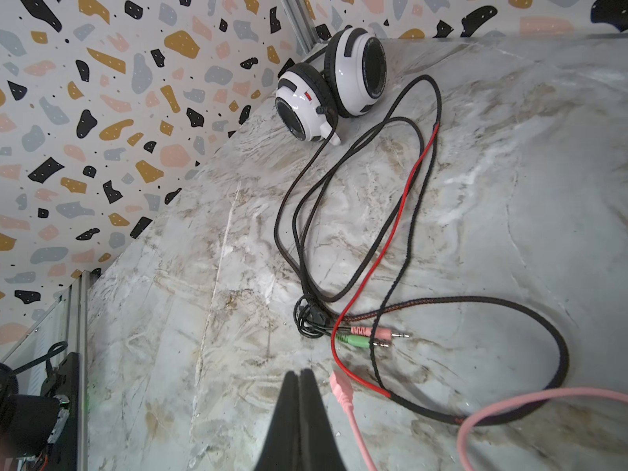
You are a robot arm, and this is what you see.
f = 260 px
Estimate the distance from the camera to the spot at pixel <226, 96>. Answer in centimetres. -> roughly 59.5 cm
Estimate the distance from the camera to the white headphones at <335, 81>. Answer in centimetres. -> roughly 33.5 cm
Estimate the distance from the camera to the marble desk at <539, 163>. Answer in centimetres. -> roughly 24.8 cm
